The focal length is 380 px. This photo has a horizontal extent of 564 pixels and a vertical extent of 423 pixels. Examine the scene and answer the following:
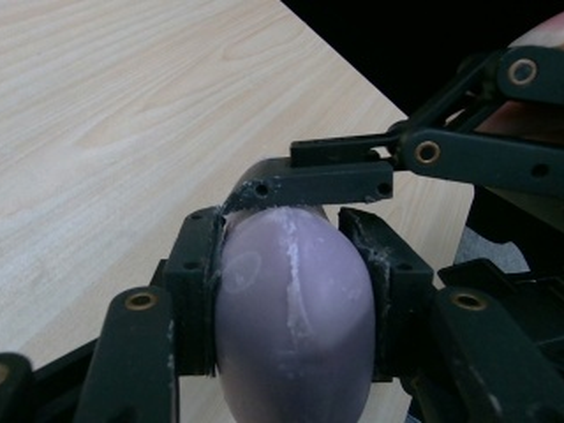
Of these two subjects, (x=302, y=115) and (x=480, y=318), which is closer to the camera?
(x=480, y=318)

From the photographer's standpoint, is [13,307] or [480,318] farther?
[13,307]

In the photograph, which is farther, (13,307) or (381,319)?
(13,307)

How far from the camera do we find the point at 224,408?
0.638 ft

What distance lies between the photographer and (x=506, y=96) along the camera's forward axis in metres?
0.080

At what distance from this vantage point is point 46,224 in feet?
0.625

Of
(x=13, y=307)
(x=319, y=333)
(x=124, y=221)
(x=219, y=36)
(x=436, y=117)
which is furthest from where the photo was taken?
(x=219, y=36)

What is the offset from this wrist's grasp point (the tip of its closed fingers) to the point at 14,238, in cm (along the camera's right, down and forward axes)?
(-13.4, 0.6, 6.6)

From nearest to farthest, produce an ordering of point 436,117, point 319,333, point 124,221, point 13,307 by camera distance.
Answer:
point 319,333 < point 436,117 < point 13,307 < point 124,221

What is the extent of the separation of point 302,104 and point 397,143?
0.263 metres

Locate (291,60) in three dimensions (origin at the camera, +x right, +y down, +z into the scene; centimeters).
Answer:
(0.8, -14.3, 36.4)

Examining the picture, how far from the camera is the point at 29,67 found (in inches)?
8.92

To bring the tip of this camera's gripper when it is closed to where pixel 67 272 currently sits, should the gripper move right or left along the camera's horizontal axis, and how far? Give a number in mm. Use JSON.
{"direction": "left", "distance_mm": 109}

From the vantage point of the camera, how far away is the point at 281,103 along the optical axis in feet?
1.077

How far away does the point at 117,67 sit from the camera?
260 millimetres

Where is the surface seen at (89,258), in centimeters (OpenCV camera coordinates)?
(-10.2, 2.5, 19.4)

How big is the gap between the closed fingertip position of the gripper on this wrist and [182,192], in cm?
14.3

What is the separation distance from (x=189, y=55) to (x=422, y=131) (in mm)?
263

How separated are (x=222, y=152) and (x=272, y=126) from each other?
57 millimetres

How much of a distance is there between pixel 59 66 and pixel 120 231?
124 millimetres

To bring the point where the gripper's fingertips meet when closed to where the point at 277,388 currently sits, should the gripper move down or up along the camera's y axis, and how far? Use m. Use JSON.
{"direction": "down", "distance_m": 0.024}

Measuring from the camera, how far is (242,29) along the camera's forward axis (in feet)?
1.147

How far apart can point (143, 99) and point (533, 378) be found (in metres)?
0.263

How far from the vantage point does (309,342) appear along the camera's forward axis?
0.218ft

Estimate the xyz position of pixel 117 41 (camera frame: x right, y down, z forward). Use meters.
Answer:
(-0.121, -0.125, 0.271)

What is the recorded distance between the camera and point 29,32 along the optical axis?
0.238 metres
